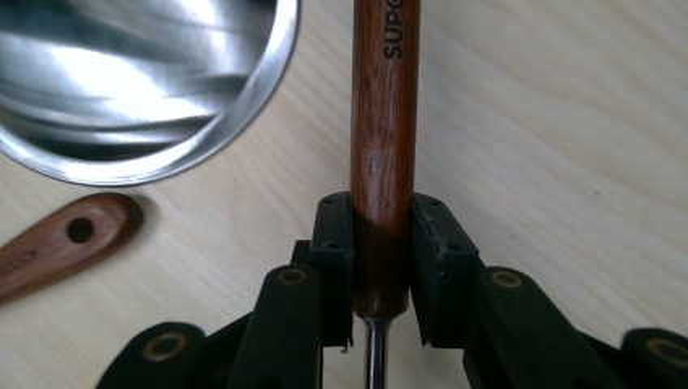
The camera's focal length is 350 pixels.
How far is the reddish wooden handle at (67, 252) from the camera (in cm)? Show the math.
Real size: about 2.2 cm
Edge pixels: (50, 217), (78, 272)
Size in the image = sqrt((78 - 50)^2 + (272 - 217)^2) = 62 px
Distance from the camera = focal length * real size / size in the image = 350 * 2.2 / 62 = 12.4 cm
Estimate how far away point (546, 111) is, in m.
0.14
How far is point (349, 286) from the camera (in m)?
0.07
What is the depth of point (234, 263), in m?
0.14
